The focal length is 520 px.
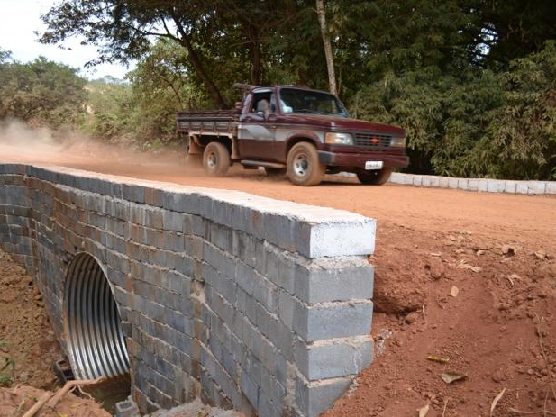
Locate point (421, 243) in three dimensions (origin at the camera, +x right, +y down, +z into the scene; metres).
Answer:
(1.15, 0.28, 4.21)

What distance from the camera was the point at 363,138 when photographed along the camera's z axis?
9447 mm

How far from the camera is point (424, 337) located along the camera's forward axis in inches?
127

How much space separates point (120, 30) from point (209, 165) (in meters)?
10.2

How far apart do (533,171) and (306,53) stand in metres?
7.09

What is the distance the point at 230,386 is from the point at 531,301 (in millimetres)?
2497

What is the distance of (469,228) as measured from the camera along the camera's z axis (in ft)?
16.0

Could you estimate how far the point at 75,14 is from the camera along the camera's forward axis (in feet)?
63.9

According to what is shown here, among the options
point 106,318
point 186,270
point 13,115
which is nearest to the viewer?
point 186,270

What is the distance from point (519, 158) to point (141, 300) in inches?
321

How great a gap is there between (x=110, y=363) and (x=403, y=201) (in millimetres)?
6336

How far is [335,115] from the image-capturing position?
34.0ft

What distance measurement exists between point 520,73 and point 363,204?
20.8 feet

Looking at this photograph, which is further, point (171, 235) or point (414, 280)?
point (171, 235)

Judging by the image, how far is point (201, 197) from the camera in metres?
4.87

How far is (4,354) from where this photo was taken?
32.8ft

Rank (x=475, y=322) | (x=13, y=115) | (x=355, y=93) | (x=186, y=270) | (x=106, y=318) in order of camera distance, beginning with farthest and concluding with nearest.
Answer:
1. (x=13, y=115)
2. (x=355, y=93)
3. (x=106, y=318)
4. (x=186, y=270)
5. (x=475, y=322)

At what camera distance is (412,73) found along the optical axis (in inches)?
492

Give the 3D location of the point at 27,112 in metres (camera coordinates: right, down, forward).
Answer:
(-14.91, -5.74, 31.07)

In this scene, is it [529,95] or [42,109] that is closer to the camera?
[529,95]

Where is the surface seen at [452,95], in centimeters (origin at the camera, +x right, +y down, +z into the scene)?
(402, -259, 1207)

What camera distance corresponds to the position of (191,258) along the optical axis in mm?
5319

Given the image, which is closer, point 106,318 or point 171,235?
point 171,235
